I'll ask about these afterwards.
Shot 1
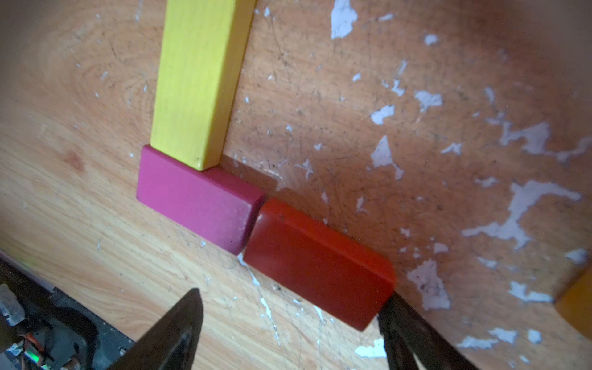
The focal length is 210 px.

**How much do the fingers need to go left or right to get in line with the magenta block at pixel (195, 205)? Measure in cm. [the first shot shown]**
left: 4.4 centimetres

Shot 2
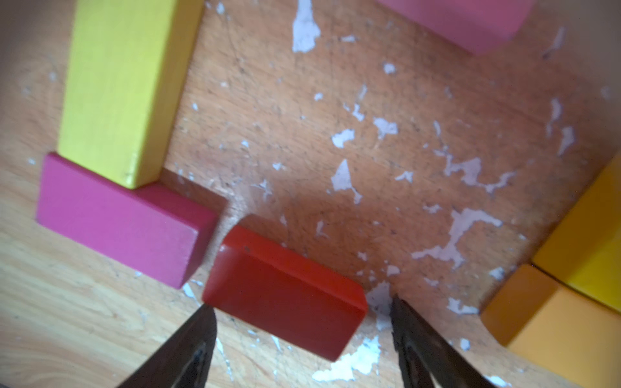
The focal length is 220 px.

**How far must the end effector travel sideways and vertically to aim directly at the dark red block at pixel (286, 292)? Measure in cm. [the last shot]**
left: 0.7 centimetres and up: 1.9 centimetres

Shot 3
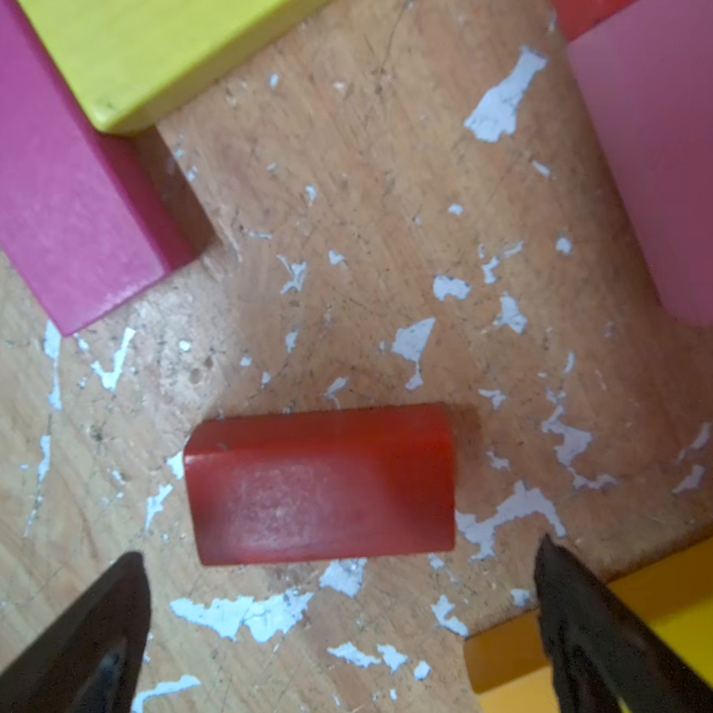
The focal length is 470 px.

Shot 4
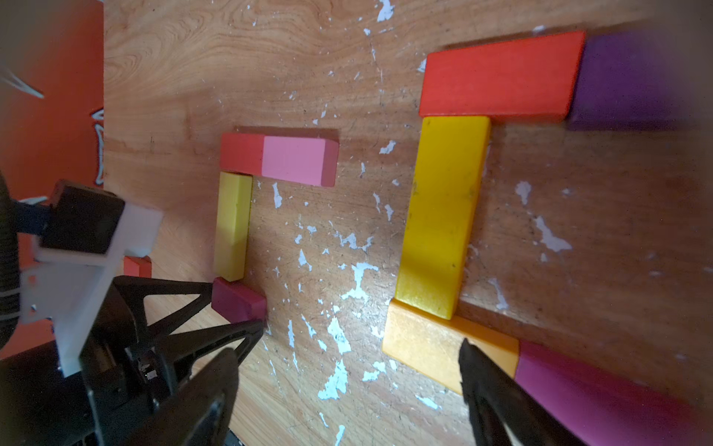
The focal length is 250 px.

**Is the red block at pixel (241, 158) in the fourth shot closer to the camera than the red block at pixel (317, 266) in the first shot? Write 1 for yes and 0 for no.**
0

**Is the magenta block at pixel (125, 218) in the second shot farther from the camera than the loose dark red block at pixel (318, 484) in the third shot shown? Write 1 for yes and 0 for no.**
0

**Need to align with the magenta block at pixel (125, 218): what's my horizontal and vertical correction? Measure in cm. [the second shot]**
left: 6.6 centimetres and up: 4.3 centimetres

